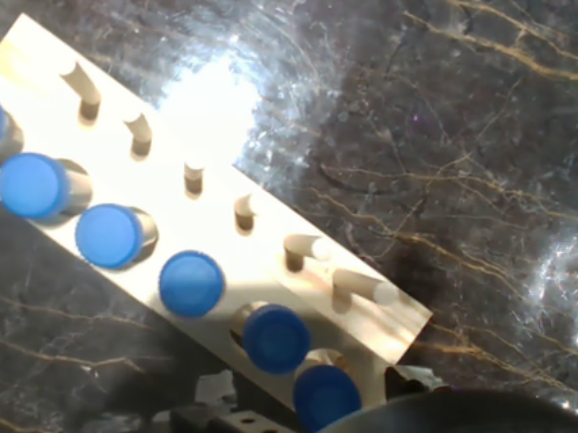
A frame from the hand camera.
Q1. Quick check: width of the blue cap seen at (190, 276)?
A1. roughly 2 centimetres

